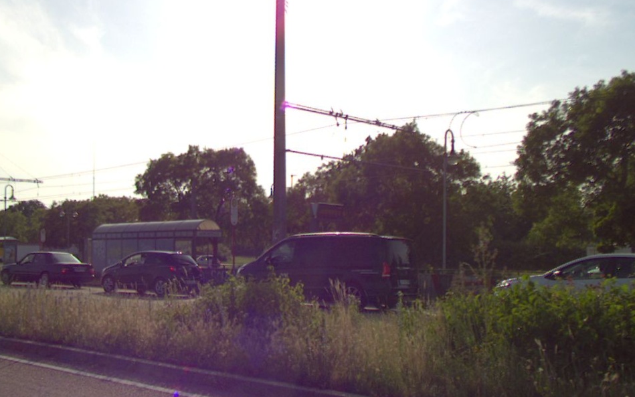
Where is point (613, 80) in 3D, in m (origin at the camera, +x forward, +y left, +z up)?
(30.26, -12.03, 4.68)

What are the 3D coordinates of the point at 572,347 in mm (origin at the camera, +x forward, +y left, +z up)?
(5718, -2009, -1170)

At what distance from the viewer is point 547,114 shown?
3336cm

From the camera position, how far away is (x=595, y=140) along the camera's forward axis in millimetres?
29466

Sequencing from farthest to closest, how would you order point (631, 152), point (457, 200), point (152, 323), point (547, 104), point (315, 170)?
point (315, 170)
point (457, 200)
point (547, 104)
point (631, 152)
point (152, 323)

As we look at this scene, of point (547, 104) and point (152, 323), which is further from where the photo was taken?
point (547, 104)

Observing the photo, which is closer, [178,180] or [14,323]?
[14,323]

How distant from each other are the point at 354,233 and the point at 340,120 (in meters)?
10.4

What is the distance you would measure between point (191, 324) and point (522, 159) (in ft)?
88.8

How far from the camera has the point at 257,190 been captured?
174 ft

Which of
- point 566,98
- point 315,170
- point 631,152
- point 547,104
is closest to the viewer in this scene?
point 631,152

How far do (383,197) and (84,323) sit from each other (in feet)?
97.5

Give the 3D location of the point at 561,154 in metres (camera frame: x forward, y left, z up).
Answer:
(31.17, -10.34, 1.79)

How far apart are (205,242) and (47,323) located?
21051 mm

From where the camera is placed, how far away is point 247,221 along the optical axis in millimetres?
50158

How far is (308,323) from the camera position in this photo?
7660mm

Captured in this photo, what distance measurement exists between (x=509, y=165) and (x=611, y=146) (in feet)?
19.9

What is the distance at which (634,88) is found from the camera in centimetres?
2881

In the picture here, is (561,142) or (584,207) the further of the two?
(584,207)

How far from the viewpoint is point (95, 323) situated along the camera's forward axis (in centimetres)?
826

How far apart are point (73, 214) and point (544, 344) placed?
69.3m

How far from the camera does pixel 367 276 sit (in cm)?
1652

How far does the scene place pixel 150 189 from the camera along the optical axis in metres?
48.9
